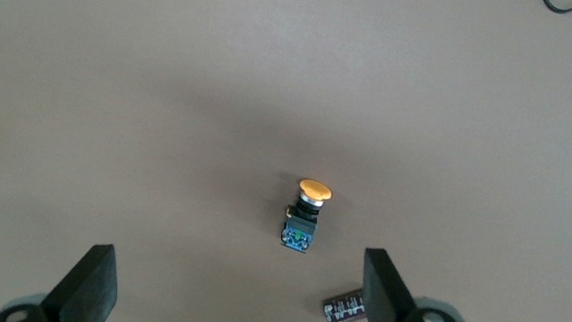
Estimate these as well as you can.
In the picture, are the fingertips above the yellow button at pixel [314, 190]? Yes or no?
no

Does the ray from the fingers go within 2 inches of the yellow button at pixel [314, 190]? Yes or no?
no

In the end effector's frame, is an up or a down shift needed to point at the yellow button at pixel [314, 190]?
down

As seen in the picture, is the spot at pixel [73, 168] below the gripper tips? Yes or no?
no

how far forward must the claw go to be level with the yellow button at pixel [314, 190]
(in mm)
321 millimetres

